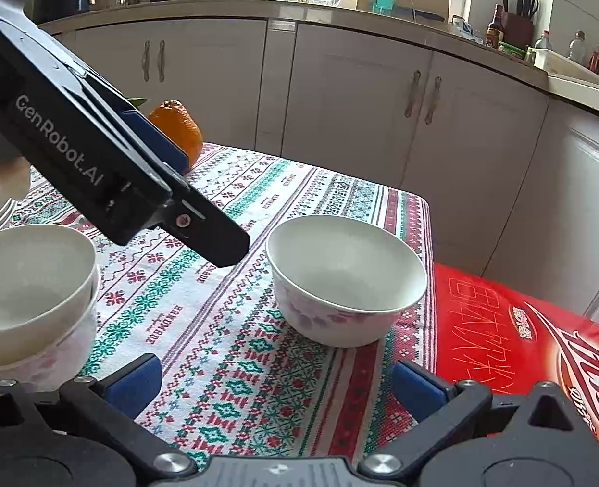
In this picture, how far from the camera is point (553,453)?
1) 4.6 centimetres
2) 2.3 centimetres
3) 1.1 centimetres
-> 1
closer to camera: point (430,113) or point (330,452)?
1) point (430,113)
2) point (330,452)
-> 2
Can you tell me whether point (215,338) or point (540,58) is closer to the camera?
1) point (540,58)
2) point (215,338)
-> 2
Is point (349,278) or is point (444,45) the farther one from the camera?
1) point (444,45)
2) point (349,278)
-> 1
